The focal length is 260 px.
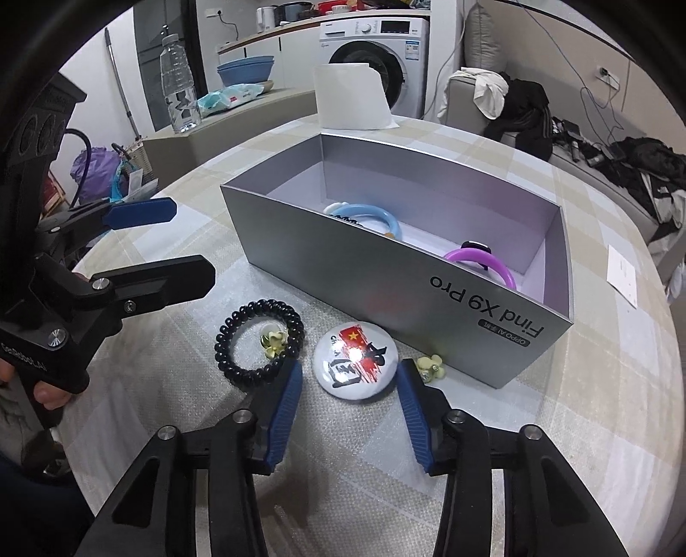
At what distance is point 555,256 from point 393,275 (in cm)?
8.9

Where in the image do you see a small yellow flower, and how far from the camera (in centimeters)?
(431, 365), 12.1 centimeters

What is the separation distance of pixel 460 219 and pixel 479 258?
33 mm

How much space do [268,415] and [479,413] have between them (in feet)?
0.323

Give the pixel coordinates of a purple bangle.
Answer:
(493, 264)

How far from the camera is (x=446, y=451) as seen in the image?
6.5 centimetres

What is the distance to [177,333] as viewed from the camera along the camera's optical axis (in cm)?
14.1

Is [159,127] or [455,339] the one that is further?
[159,127]

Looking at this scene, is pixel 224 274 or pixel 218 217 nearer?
pixel 224 274

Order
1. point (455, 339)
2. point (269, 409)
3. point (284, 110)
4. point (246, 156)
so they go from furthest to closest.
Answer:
1. point (284, 110)
2. point (246, 156)
3. point (455, 339)
4. point (269, 409)

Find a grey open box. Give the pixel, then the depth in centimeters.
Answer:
(506, 319), 8.4 centimeters

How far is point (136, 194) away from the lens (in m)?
0.289

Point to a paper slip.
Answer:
(622, 274)

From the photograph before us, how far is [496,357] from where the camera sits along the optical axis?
101 millimetres

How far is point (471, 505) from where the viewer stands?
4.2 cm

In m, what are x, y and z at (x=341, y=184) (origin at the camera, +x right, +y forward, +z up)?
(-0.008, 0.202, 0.092)

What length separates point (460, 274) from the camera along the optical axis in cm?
8.4

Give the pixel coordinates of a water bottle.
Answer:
[178, 82]

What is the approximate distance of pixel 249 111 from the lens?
1.261 ft

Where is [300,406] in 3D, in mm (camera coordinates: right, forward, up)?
(-24, 117, -52)

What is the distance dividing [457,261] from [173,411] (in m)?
0.199

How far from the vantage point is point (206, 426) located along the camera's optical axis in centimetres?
10.8

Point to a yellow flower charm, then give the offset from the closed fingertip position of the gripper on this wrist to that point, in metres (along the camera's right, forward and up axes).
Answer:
(273,341), offset (-0.041, 0.003, 0.014)
